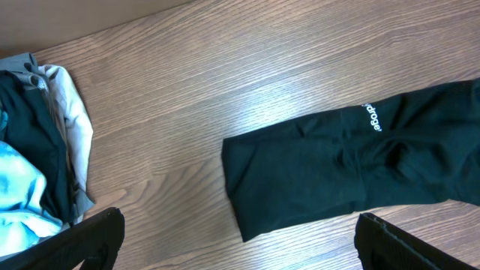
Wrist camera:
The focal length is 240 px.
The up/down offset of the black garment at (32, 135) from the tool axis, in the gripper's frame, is 0.054 m down.
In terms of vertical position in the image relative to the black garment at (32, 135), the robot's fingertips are further down.
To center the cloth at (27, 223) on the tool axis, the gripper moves 0.235 m left and 0.132 m down.
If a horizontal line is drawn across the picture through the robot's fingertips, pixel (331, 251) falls below it.
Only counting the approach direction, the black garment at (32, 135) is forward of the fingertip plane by 0.187 m.
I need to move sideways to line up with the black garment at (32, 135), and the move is 0.248 m left.
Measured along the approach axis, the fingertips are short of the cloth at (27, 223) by 0.124 m.
